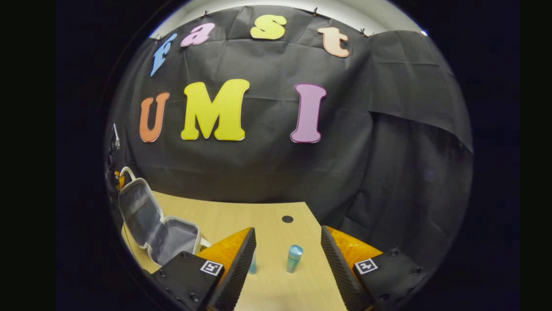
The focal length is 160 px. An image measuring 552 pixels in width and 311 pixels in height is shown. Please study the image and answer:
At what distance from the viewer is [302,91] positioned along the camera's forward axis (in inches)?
27.24

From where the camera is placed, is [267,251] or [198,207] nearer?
[267,251]

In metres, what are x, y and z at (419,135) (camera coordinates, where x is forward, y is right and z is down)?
(0.555, 0.711, -0.146)

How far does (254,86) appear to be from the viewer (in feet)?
2.181

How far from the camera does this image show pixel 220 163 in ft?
2.408

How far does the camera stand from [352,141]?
0.822 meters

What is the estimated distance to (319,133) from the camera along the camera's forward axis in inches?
30.28

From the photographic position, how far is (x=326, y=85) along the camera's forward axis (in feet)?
2.297

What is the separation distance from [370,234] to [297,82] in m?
1.082

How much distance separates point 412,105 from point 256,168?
35.27 inches

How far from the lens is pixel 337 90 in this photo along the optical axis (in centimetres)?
72.0

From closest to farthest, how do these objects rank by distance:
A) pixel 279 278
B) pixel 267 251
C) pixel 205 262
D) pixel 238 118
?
pixel 205 262 < pixel 279 278 < pixel 267 251 < pixel 238 118

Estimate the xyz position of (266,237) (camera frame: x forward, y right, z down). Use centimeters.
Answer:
(56.3, -4.1, 36.8)

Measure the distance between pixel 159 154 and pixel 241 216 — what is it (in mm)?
560

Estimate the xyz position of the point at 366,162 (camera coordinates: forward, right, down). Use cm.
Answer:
(86.6, 55.3, 3.1)

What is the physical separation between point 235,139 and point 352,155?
0.636m

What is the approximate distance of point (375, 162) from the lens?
816 mm

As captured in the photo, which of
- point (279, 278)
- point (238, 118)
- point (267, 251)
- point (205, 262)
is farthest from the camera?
point (238, 118)

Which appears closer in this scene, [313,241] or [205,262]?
[205,262]

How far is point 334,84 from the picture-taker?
70.5 cm

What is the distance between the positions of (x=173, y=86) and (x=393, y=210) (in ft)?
4.571

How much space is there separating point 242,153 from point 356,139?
0.628 metres

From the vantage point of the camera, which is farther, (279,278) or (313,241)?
(313,241)
